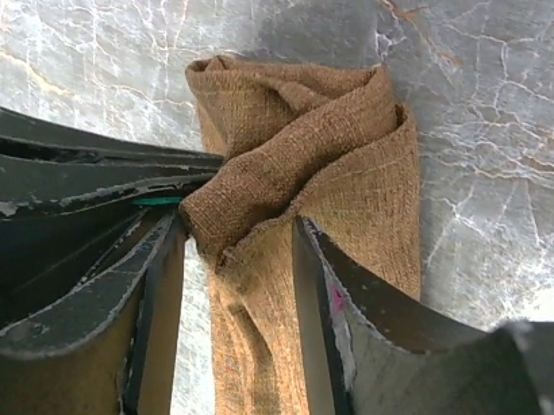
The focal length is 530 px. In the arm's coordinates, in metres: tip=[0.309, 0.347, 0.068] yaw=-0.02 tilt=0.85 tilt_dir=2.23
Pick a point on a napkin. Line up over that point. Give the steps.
Napkin: pixel (342, 169)
Where the gripper would land: (238, 229)
Offset right in the image ~ 0.024 m
Offset up in the image ~ 0.016 m
Image right, in the arm's axes = (cos(yaw), sin(yaw)) = (cos(-0.02), sin(-0.02)) = (1.000, -0.020)
Image up, in the arm's axes = (-sin(yaw), cos(yaw)) = (0.020, 1.000)
Move = offset right * image right + offset up * image up = 0.024 * (1.000, -0.020) + 0.016 * (0.020, 1.000) = (0.024, 0.016) m
Target = tip + move = (0.309, 0.347) + (0.024, 0.016) = (0.333, 0.363) m
Length of the move = sqrt(0.024**2 + 0.016**2) = 0.029 m
Lined up before the move (within 0.02 m)? 0.029 >= 0.02, so no
